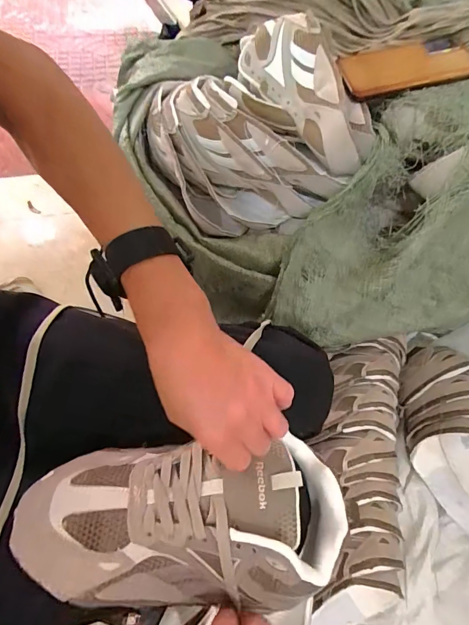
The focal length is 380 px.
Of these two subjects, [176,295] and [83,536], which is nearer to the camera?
[176,295]

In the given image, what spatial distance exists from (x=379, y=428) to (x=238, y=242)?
341 mm

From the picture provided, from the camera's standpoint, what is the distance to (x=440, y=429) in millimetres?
579

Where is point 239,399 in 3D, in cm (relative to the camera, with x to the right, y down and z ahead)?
(0.4, 5.9, 26.0)

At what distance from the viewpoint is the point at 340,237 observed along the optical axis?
50.3 centimetres

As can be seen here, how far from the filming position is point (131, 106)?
55.7 centimetres

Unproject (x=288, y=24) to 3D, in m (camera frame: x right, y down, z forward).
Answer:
(0.072, -0.379, 0.489)

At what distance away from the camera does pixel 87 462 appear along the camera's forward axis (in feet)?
1.08

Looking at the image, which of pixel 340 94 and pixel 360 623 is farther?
pixel 360 623

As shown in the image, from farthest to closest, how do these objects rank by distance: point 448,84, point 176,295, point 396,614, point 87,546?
point 396,614, point 448,84, point 87,546, point 176,295

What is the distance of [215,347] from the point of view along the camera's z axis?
0.25 m

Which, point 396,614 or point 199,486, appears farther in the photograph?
point 396,614

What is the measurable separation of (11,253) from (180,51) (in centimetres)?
60.7

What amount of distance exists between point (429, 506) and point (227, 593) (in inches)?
18.62

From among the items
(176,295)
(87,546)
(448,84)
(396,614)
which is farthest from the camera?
(396,614)

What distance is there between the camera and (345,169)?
1.594ft

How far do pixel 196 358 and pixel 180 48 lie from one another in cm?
54.8

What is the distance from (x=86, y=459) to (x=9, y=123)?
0.849 ft

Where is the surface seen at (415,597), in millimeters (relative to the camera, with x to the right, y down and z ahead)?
(267, 419, 553)

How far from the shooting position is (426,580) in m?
0.57

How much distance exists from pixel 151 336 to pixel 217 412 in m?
0.07

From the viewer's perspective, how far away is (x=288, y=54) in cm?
47.4

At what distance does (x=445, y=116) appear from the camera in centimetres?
43.8
